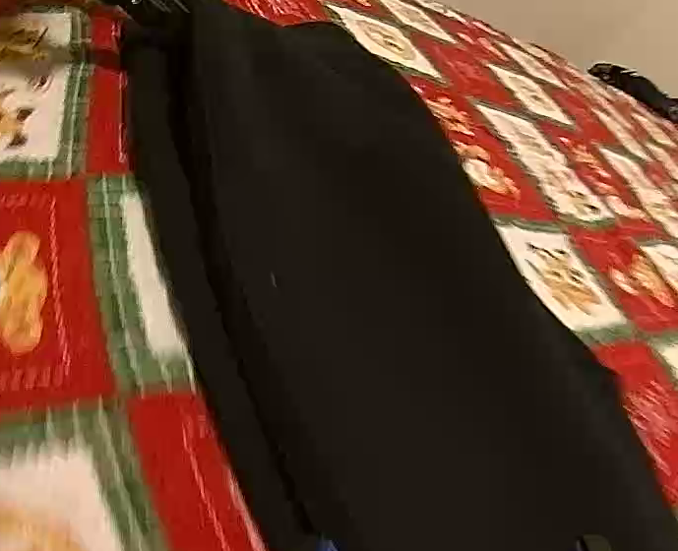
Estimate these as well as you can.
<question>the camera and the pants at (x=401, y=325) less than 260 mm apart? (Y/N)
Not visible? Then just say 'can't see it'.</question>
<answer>Y</answer>
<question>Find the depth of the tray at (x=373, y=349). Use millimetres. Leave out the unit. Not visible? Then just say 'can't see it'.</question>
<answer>can't see it</answer>
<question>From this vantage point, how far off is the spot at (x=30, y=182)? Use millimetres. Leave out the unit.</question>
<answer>194</answer>
